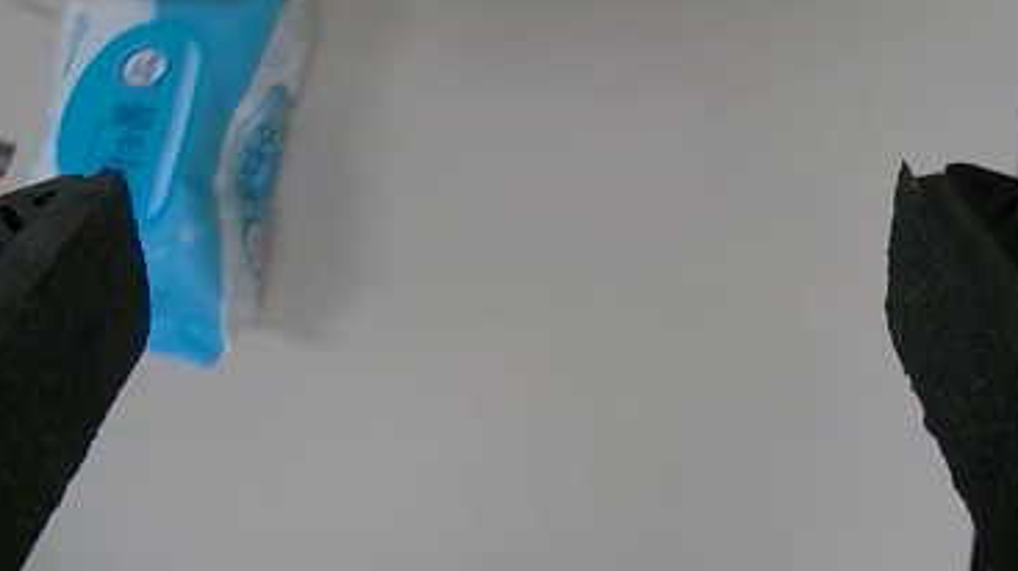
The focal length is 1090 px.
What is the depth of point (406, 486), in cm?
38.8
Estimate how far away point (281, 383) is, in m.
0.398
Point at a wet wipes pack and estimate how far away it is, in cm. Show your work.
Pixel: (178, 87)
Endpoints: (52, 128), (275, 174)
Apparent span = √((275 - 52)² + (174 - 128)²) = 228 px
Actual span ≈ 7.7 cm
Distance = focal length × actual span / apparent span = 1090 × 7.7 / 228 = 36.8 cm
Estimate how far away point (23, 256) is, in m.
0.095
